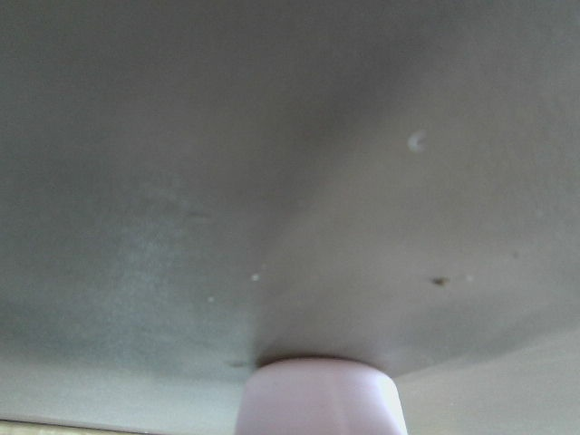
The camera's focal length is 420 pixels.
Prompt: what is distance of the spot at pixel (362, 272) to the camera
Response: From the viewpoint of this photo, the spot at pixel (362, 272) is 9.2 cm away.

Prompt: How far off is the spot at pixel (210, 149) from whoever took this picture?
Response: The camera is separated from the spot at pixel (210, 149) by 6.2 cm.

Prompt: Guess how far the spot at pixel (312, 175) is from the lens.
Response: The estimated depth of the spot at pixel (312, 175) from the camera is 6.6 cm.

Prompt: Which has the larger depth value, the spot at pixel (479, 52) or the spot at pixel (3, 252)?
Response: Of the spot at pixel (479, 52) and the spot at pixel (3, 252), the camera is farther from the spot at pixel (3, 252).

